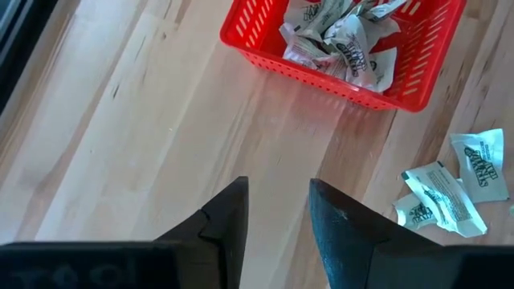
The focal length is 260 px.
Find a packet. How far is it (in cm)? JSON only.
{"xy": [479, 148], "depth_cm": 21.6}
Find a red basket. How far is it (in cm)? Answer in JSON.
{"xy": [427, 18], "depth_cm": 21.1}
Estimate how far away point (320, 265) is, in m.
0.224
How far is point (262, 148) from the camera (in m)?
0.241
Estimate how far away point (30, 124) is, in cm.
26.7
